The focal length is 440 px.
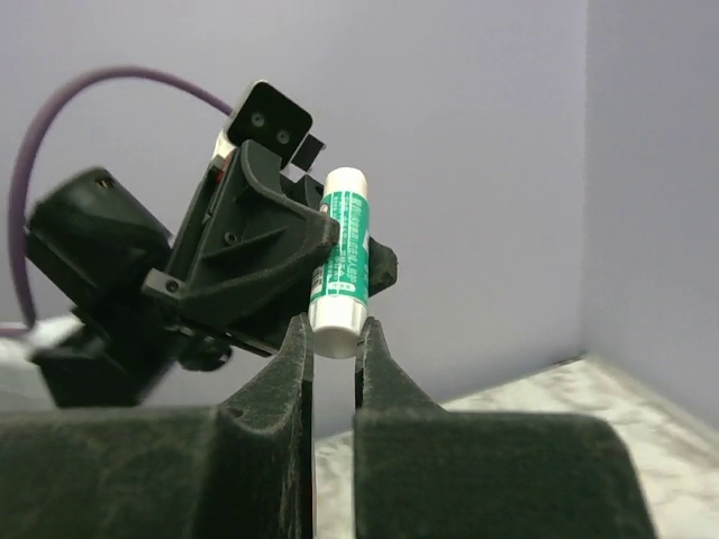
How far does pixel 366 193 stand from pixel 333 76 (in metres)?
0.489

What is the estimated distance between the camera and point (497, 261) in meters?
0.778

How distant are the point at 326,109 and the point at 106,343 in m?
0.452

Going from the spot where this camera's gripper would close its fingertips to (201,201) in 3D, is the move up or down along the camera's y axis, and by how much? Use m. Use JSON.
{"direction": "up", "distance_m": 0.057}

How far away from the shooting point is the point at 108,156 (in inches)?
21.99

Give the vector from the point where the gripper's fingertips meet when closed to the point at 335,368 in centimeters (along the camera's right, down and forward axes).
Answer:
(-4.1, 14.4, 60.0)

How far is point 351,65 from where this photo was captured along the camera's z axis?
0.605 metres

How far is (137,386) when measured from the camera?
11.00 inches

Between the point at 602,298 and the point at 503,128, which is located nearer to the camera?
the point at 503,128

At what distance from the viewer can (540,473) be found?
3.1cm

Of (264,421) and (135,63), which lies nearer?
(264,421)

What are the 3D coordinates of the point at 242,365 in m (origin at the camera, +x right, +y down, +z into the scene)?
(-0.193, 0.148, 0.702)

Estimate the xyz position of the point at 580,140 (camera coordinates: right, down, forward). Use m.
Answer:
(0.374, -0.227, 0.752)

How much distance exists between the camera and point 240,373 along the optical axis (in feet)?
2.316

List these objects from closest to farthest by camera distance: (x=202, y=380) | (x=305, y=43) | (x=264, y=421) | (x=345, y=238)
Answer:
(x=264, y=421) < (x=345, y=238) < (x=305, y=43) < (x=202, y=380)

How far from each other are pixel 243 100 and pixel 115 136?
1.275ft

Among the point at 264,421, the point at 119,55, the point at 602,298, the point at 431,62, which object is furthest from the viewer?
the point at 602,298

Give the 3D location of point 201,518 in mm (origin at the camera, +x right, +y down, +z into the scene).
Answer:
(-14, 22, 39)

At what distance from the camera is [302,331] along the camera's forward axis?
128 mm

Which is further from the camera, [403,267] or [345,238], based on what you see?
[403,267]

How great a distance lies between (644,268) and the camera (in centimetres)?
70.7

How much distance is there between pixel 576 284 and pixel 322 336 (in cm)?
83.8

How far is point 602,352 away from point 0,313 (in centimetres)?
98.3

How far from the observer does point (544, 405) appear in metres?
0.742

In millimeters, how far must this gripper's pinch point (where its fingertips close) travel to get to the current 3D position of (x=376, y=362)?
46

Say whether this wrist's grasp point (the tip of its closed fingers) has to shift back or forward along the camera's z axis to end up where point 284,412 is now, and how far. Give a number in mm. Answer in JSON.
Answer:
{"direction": "back", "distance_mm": 74}

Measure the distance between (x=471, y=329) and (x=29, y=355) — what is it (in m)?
0.671
